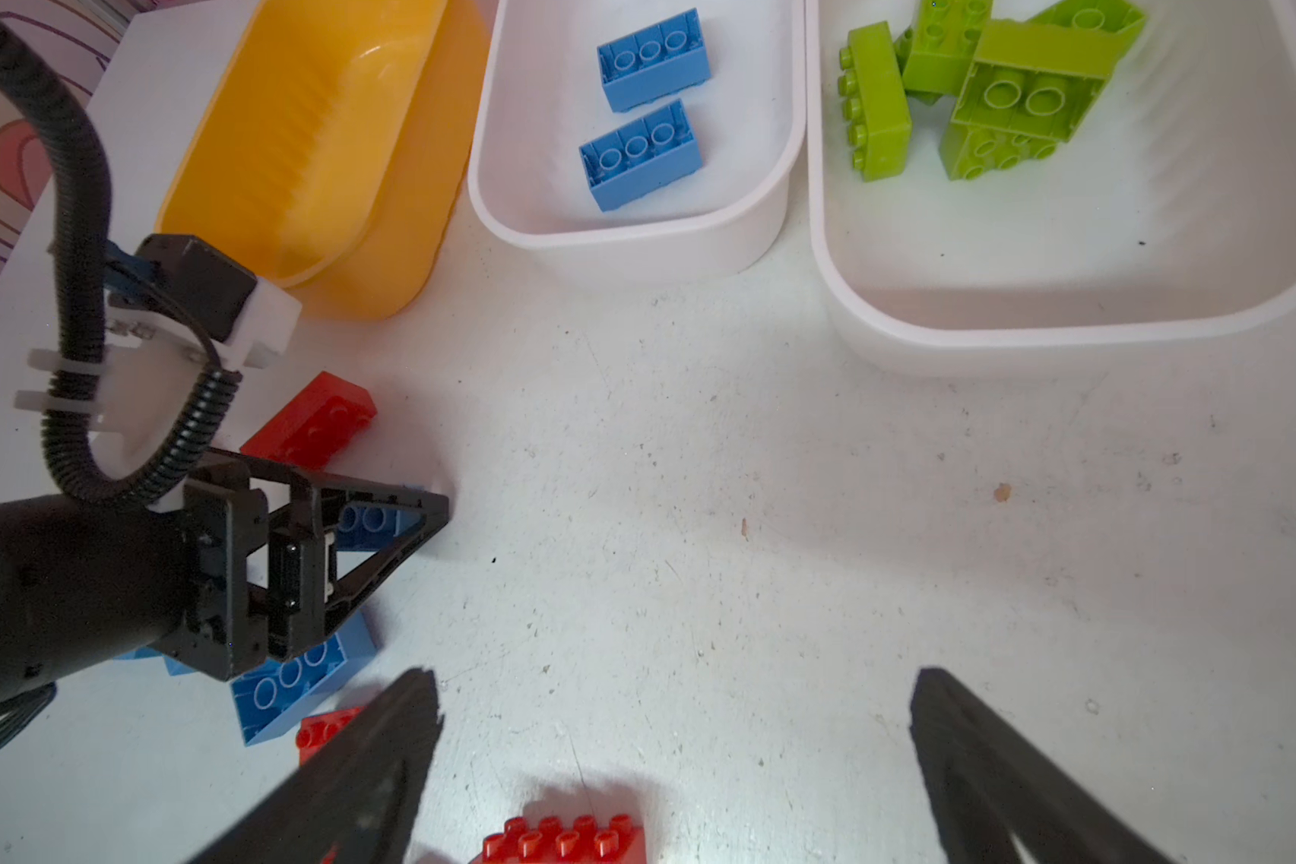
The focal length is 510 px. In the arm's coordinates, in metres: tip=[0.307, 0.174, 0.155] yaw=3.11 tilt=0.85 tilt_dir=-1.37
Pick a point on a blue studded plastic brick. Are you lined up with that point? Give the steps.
Blue studded plastic brick: pixel (654, 64)
Spot straight below the gripper: (747, 641)
Error right in the image ≈ -0.033 m
Error up in the image ≈ 0.296 m
Image right, in the arm's axes = (cos(yaw), sin(yaw)) = (cos(3.11), sin(3.11)) = (-1.000, 0.032)
Image up, in the arm's axes = (-sin(yaw), cos(yaw)) = (-0.032, -1.000)
Move = error right · image right + error up · image up = -0.033 · (-1.000, 0.032) + 0.296 · (-0.032, -1.000) = (0.024, -0.297) m
New position = tip + move = (0.307, 0.174) + (0.024, -0.297) = (0.331, -0.123) m
Length of the move = √(0.024² + (-0.297)²) = 0.298 m
Lined up (within 0.02 m)? 0.298 ≥ 0.02, so no
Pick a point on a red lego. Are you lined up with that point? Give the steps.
Red lego: pixel (309, 432)
Spot straight below the gripper: (747, 641)
Error right in the image ≈ -0.233 m
Error up in the image ≈ 0.101 m
Image right, in the arm's axes = (cos(yaw), sin(yaw)) = (cos(3.11), sin(3.11)) = (-1.000, 0.032)
Image up, in the arm's axes = (-sin(yaw), cos(yaw)) = (-0.032, -1.000)
Move = error right · image right + error up · image up = -0.233 · (-1.000, 0.032) + 0.101 · (-0.032, -1.000) = (0.230, -0.108) m
New position = tip + move = (0.307, 0.174) + (0.230, -0.108) = (0.537, 0.066) m
Length of the move = √(0.230² + (-0.108)²) = 0.254 m
Lined up (within 0.02 m)? 0.254 ≥ 0.02, so no
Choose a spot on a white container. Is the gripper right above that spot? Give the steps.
White container: pixel (694, 232)
Spot straight below the gripper: (747, 641)
Error right in the image ≈ -0.006 m
Error up in the image ≈ 0.153 m
Image right, in the arm's axes = (cos(yaw), sin(yaw)) = (cos(3.11), sin(3.11)) = (-1.000, 0.032)
Image up, in the arm's axes = (-sin(yaw), cos(yaw)) = (-0.032, -1.000)
Move = error right · image right + error up · image up = -0.006 · (-1.000, 0.032) + 0.153 · (-0.032, -1.000) = (0.001, -0.153) m
New position = tip + move = (0.307, 0.174) + (0.001, -0.153) = (0.308, 0.021) m
Length of the move = √(0.001² + (-0.153)²) = 0.153 m
Lined up (within 0.02 m)? 0.153 ≥ 0.02, so no
